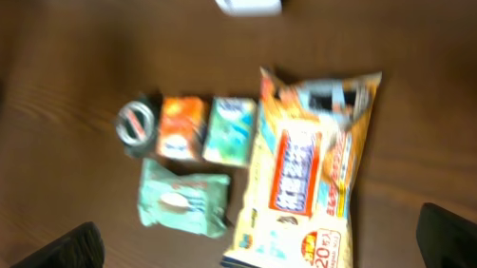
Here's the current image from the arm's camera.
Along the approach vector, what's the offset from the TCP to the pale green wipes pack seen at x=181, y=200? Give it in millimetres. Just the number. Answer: 200
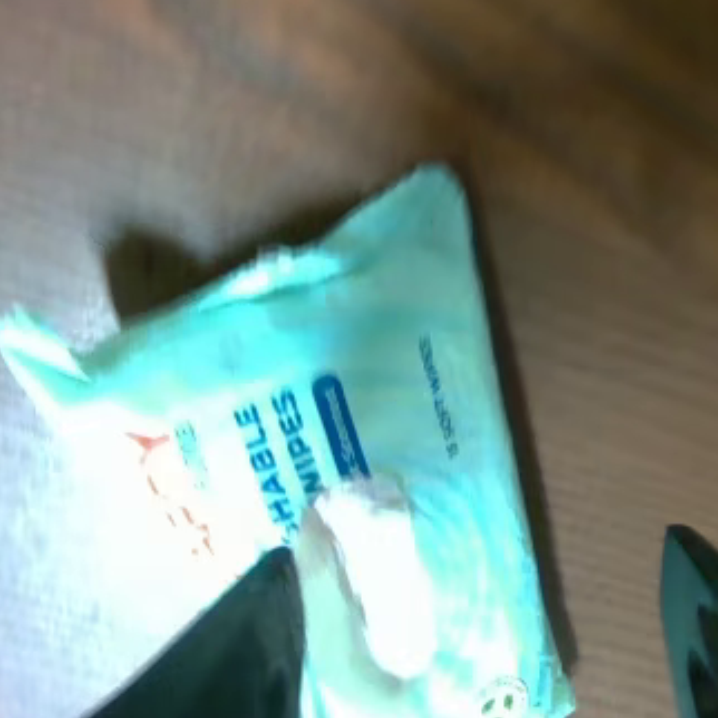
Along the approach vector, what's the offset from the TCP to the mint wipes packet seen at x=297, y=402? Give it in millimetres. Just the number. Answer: 26
